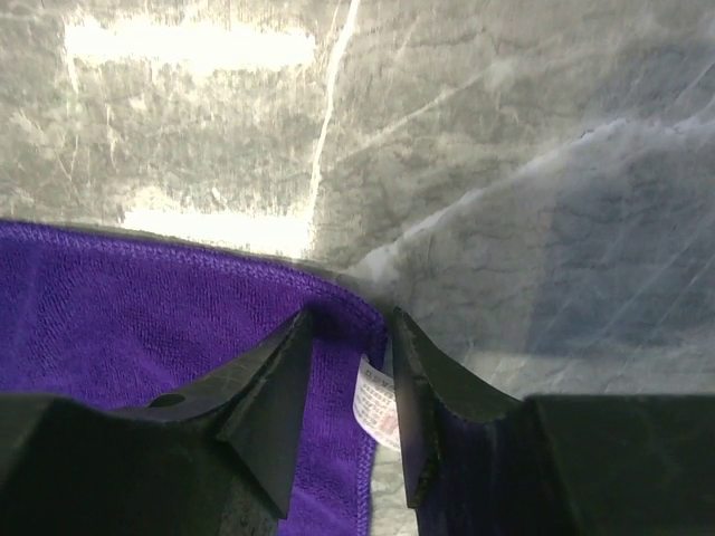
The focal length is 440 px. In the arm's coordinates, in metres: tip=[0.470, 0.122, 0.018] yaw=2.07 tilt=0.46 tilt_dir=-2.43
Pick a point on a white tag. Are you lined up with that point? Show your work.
White tag: pixel (373, 404)
Where the gripper would land: (350, 320)
Offset right in the image ≈ 0.009 m
Offset up in the image ≈ -0.023 m
Image right, in the arm's axes = (cos(yaw), sin(yaw)) = (cos(2.07), sin(2.07)) = (-0.479, 0.878)
Image up, in the arm's axes = (-sin(yaw), cos(yaw)) = (-0.878, -0.479)
Move = offset right * image right + offset up * image up = 0.009 * (-0.479, 0.878) + (-0.023) * (-0.878, -0.479) = (0.016, 0.019) m
Goal = tip + move = (0.470, 0.122) + (0.016, 0.019) = (0.486, 0.141) m
Length of the move = sqrt(0.016^2 + 0.019^2) = 0.025 m
Lined up (within 0.02 m)? 0.025 >= 0.02, so no
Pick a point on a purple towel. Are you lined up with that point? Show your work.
Purple towel: pixel (113, 321)
Where the gripper would land: (350, 320)
Offset right in the image ≈ -0.088 m
Offset up in the image ≈ -0.005 m
Image right, in the arm's axes = (cos(yaw), sin(yaw)) = (cos(2.07), sin(2.07)) = (-0.479, 0.878)
Image up, in the arm's axes = (-sin(yaw), cos(yaw)) = (-0.878, -0.479)
Move = offset right * image right + offset up * image up = -0.088 * (-0.479, 0.878) + (-0.005) * (-0.878, -0.479) = (0.047, -0.075) m
Goal = tip + move = (0.470, 0.122) + (0.047, -0.075) = (0.517, 0.047) m
Length of the move = sqrt(0.047^2 + (-0.075)^2) = 0.089 m
Lined up (within 0.02 m)? 0.089 >= 0.02, so no
